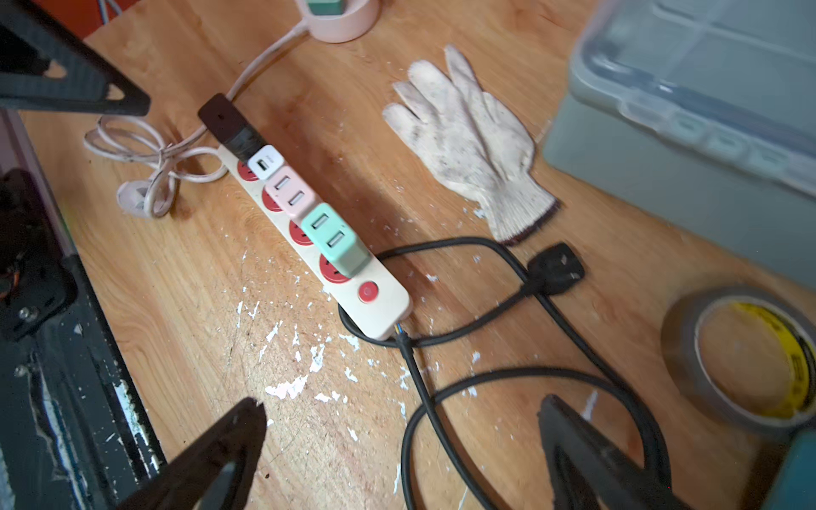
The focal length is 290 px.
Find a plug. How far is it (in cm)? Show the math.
Location: (332, 236)
Endpoints: (322, 253), (349, 227)
Apparent size = √((349 - 322)² + (253 - 227)²) = 37 px
Real size ≈ 2.5 cm
Distance = focal length · real size / apparent size = 290 · 2.5 / 37 = 19.6 cm
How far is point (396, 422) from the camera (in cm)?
23.4
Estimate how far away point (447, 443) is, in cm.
21.8
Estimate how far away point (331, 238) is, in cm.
19.4
